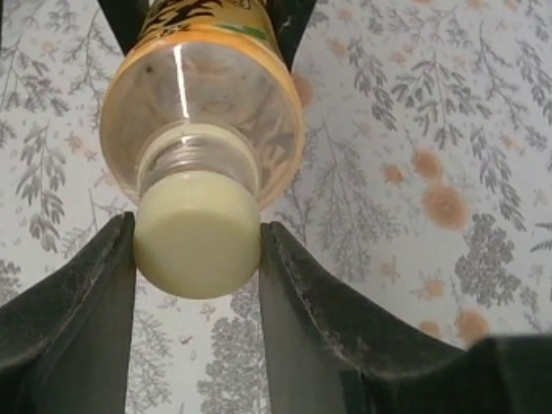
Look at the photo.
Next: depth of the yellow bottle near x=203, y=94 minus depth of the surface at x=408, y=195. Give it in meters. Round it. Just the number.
-0.39
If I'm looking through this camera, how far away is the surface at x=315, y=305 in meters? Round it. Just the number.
0.10
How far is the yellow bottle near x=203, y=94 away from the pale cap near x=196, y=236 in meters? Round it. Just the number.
0.05
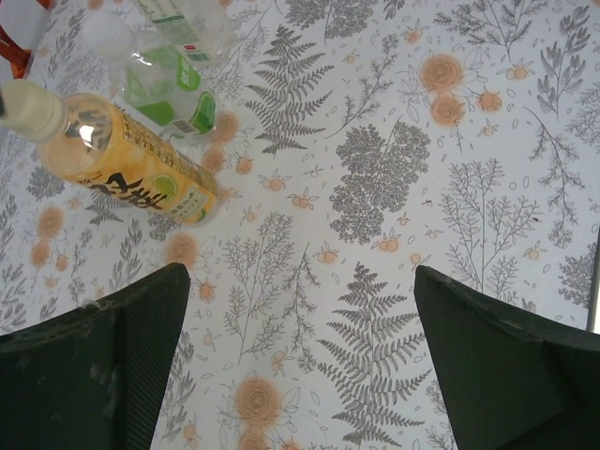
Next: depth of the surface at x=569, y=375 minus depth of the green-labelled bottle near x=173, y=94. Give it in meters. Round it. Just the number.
-0.27
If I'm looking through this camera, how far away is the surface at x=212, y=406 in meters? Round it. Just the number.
0.36
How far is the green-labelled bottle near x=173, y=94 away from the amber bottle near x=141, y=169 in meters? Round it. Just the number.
0.09
